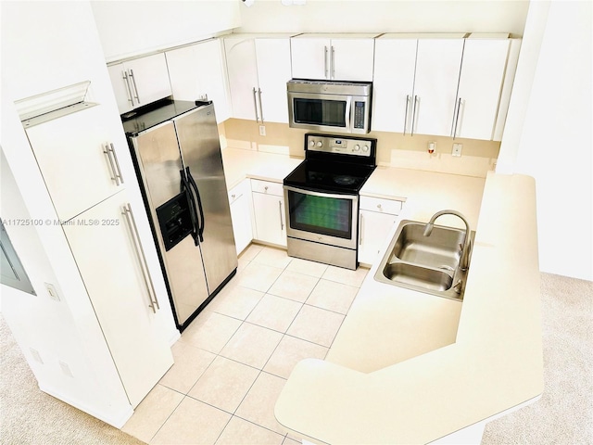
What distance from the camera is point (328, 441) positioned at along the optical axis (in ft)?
3.90

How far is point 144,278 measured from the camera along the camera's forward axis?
2.52 metres

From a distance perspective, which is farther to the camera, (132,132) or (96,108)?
(132,132)

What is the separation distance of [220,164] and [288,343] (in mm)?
1438

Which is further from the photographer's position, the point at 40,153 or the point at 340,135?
the point at 340,135

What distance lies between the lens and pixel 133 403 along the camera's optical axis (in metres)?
2.61

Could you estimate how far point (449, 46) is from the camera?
2.86 meters

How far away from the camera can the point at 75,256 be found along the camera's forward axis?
6.78 feet

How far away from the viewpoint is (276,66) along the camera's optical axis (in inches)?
134

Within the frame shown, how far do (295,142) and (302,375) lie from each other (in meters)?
2.93

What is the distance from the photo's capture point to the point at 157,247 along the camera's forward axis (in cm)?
277

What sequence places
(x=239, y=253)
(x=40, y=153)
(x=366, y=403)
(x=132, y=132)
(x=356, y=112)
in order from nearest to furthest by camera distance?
1. (x=366, y=403)
2. (x=40, y=153)
3. (x=132, y=132)
4. (x=356, y=112)
5. (x=239, y=253)

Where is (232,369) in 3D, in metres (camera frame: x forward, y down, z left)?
(2.89, 1.01, 0.44)

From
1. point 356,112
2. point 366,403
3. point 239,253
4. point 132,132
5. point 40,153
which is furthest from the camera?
point 239,253

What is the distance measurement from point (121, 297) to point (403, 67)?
2.45 m

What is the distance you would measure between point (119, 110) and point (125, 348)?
1471 millimetres

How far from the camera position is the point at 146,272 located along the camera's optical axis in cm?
251

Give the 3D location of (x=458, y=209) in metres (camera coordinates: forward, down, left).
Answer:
(3.03, -0.09, -1.17)

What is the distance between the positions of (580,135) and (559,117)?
21 cm

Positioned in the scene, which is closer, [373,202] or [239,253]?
[373,202]

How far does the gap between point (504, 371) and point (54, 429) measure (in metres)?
2.58

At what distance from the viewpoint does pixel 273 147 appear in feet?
13.7

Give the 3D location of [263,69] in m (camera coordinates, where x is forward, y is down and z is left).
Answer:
(3.46, -1.26, 0.27)
